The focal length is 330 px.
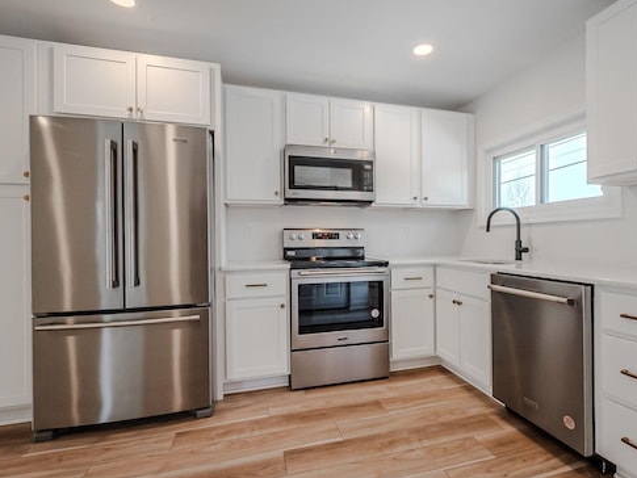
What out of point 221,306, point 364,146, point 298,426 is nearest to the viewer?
point 298,426

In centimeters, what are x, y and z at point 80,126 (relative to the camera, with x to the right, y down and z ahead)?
(-135, -65, 205)

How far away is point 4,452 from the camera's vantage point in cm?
197

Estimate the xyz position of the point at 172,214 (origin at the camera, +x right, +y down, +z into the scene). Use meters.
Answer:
(-0.89, -0.15, 2.16)

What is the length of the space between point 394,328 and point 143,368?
1.79m

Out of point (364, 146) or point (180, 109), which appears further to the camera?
point (364, 146)

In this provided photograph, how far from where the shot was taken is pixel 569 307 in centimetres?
153

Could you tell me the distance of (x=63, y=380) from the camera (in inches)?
81.5

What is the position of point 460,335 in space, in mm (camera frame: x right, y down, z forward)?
(1095, 735, 2478)

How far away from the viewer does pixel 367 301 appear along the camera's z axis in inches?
106

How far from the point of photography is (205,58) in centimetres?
265

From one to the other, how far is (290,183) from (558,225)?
2.07 metres

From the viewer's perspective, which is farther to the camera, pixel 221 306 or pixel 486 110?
pixel 486 110

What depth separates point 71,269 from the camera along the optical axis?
2059mm

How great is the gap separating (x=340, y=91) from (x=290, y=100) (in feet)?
1.91

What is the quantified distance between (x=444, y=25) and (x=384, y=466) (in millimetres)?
2588

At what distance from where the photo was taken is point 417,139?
10.2ft

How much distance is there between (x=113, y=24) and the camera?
7.32 ft

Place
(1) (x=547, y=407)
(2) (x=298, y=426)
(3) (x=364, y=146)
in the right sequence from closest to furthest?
(1) (x=547, y=407) < (2) (x=298, y=426) < (3) (x=364, y=146)

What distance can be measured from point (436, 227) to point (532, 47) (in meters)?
1.78

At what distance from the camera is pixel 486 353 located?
2.19 metres

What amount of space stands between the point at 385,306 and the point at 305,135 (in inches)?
62.3

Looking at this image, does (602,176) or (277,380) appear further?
(277,380)
